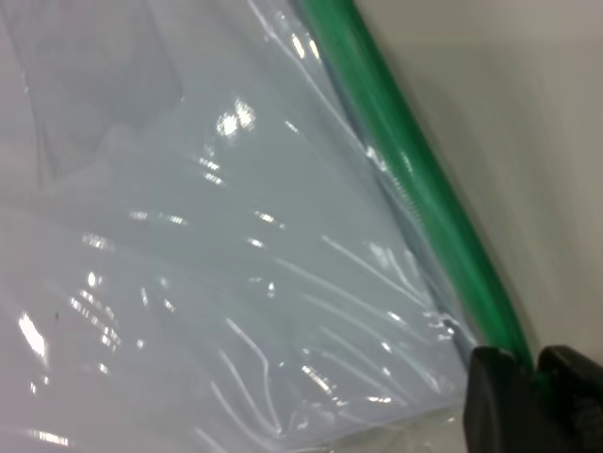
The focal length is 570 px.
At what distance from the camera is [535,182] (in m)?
0.156

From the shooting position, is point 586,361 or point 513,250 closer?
point 586,361

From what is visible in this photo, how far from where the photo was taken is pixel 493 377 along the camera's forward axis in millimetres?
107

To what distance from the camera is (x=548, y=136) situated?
15.8 cm

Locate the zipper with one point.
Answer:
[415, 180]

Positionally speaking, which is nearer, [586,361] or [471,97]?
[586,361]

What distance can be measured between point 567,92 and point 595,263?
48mm

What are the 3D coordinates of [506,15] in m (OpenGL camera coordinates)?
(0.062, 0.064, -0.172)

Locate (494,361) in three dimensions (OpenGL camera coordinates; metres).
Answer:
(0.039, -0.026, -0.115)

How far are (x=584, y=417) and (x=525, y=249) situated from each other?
0.054 meters

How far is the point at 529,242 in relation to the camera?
15.3 cm

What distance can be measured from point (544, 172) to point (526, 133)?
0.012m

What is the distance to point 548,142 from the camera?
0.157m

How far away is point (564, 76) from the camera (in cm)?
16.1

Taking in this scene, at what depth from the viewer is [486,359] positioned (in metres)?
0.116

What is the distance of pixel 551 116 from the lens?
15.9 centimetres

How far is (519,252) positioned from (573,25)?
0.068m
